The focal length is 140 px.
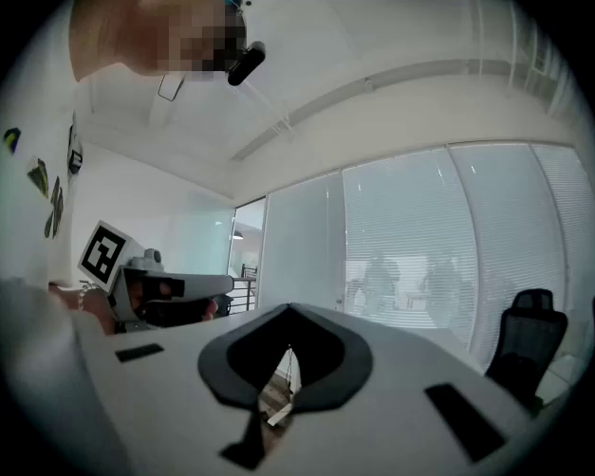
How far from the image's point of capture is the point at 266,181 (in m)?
2.198

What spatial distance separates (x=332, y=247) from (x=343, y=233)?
0.568 feet

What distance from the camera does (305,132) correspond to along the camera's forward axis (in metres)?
1.891

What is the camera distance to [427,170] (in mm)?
935

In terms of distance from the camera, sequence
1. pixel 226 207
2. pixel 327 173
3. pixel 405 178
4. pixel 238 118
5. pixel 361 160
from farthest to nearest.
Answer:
pixel 226 207, pixel 238 118, pixel 327 173, pixel 361 160, pixel 405 178

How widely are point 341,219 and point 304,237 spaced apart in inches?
18.13

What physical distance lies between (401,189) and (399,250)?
55.2 centimetres

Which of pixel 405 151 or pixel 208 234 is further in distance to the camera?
pixel 208 234

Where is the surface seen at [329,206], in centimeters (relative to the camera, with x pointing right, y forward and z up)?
(34.4, 148.6, 34.0)

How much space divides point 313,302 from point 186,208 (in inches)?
94.02

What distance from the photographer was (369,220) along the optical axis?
1.214m

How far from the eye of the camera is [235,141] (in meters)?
2.267

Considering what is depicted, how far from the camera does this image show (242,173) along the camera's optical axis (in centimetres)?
274.3

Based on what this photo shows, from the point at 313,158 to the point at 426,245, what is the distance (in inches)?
62.04

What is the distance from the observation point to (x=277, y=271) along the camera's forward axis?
174.3cm

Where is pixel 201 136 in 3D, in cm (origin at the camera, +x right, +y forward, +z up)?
(-176.1, 199.6, 185.6)

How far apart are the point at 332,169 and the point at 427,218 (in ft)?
3.577

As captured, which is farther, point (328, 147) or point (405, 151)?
point (328, 147)

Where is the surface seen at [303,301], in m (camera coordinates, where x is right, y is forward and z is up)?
(0.060, 1.464, -0.676)

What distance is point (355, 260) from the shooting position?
1233mm

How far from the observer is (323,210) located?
4.990ft

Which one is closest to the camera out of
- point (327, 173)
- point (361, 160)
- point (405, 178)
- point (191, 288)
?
point (191, 288)
